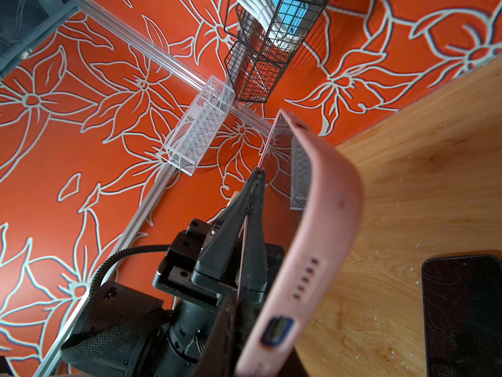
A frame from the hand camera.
how far forward must the claw go to be level with the phone near (474, 335)
It's 5.8cm.
Quick one: lateral offset from the jaws to the phone near (474, 335)?
About 21.1cm right.
in my own camera frame should I move up or down so I'm pointing straight at the phone near (474, 335)
Down, in its own frame.
